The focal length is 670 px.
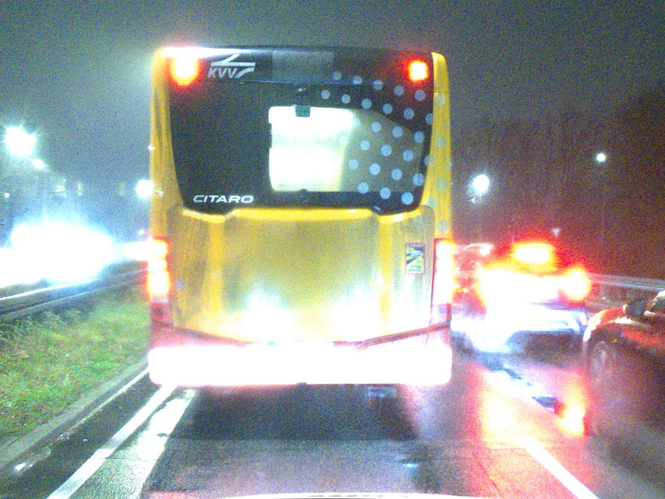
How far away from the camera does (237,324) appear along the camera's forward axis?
17.5ft

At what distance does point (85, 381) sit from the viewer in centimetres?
690

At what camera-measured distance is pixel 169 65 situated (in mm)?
5325

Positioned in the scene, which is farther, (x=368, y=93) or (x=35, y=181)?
(x=35, y=181)

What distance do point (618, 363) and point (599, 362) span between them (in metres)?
0.24

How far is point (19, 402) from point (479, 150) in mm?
4469

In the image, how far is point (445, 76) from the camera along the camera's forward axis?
5.42 m

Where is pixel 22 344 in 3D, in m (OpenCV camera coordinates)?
(-3.84, 1.12, 8.27)

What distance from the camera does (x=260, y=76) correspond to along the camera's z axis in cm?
534

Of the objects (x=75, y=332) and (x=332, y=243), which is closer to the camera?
(x=332, y=243)

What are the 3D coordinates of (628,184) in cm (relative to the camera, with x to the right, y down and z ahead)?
(1929, -405, 4394)

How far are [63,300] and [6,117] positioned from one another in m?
49.9

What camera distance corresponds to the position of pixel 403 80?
5.33 metres

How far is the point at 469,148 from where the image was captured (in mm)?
5499

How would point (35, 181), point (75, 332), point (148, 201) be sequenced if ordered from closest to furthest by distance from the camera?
point (148, 201), point (75, 332), point (35, 181)

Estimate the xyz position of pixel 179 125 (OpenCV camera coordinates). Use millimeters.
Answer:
(-1219, -944, 5340)

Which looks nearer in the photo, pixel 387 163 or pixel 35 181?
pixel 387 163

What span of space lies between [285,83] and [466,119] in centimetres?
148

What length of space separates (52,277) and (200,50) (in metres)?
8.10

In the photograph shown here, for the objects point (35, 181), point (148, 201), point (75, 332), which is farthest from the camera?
point (35, 181)

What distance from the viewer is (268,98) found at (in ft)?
17.4

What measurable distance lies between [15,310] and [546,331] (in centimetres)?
747

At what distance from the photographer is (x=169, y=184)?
532cm
